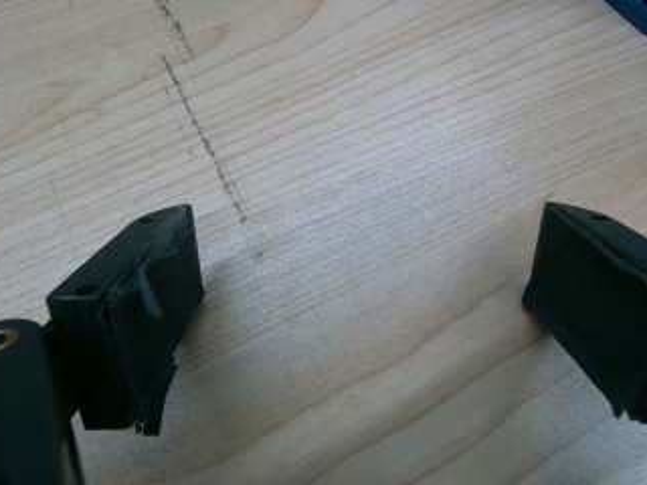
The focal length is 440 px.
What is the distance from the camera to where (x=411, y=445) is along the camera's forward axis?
9.2 centimetres

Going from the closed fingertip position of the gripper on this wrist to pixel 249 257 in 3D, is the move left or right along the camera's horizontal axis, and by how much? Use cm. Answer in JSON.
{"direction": "left", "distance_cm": 3.1}

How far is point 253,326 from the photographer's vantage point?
4.07 inches

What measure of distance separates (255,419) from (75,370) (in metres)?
0.041

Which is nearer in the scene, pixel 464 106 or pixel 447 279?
pixel 447 279

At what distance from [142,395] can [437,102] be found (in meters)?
0.109

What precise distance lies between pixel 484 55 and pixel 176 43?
0.098m

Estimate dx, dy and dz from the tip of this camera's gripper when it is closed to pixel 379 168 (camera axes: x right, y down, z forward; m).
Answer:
(0.002, -0.022, 0.009)

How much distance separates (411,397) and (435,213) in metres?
0.047

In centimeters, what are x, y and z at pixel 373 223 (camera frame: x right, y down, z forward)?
(1.3, -0.5, 11.4)

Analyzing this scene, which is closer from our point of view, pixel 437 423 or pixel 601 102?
pixel 437 423

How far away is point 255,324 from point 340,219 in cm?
3.4

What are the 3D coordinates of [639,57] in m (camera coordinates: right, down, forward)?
(0.100, -0.058, 0.134)

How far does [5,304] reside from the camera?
10.6 cm

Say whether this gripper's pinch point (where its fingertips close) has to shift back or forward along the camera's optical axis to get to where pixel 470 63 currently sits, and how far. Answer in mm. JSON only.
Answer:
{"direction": "forward", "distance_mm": 24}

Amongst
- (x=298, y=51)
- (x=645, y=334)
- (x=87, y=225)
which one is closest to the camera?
(x=645, y=334)

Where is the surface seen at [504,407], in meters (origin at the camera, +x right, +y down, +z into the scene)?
(0.040, 0.036, 0.095)

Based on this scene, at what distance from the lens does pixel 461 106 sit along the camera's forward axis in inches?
5.08

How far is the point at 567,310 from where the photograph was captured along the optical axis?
8.1 centimetres

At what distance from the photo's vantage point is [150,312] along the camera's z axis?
74 mm

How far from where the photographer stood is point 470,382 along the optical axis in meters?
0.097

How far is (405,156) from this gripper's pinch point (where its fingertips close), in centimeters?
3.0

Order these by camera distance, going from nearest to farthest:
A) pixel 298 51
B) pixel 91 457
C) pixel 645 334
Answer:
pixel 645 334, pixel 91 457, pixel 298 51

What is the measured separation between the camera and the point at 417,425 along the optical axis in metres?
0.094

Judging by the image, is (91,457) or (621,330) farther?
(91,457)

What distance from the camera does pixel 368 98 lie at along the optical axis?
0.429 ft

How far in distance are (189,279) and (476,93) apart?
0.099 meters
